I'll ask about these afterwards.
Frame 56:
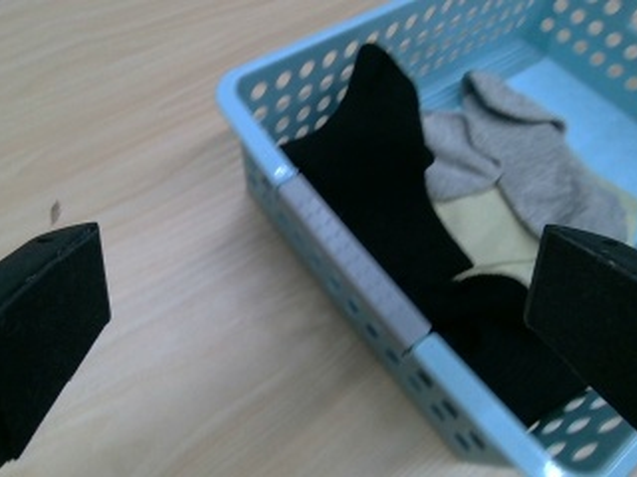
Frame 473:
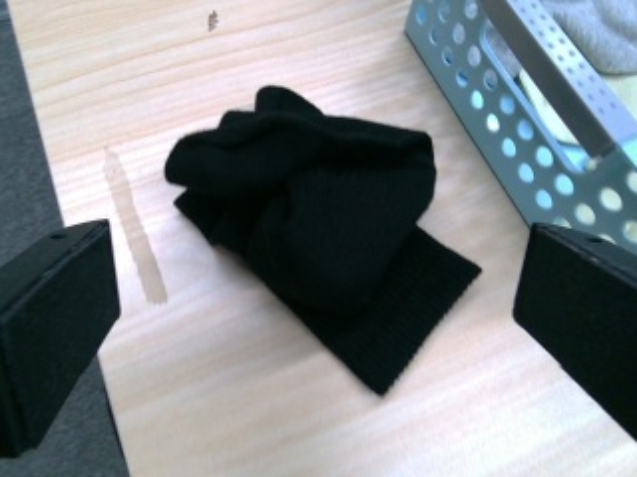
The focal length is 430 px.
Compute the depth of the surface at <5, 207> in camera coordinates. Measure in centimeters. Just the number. 83.9
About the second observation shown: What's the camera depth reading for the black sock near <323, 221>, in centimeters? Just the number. 17.1
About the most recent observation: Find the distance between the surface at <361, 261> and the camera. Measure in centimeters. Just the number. 17.1
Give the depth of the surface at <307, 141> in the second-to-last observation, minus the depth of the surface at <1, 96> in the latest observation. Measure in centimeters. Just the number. -66.7
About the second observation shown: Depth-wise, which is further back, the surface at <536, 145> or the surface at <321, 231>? surface at <536, 145>
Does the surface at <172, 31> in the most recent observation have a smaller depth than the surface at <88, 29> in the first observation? yes
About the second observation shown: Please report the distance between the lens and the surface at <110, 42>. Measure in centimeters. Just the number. 24.4
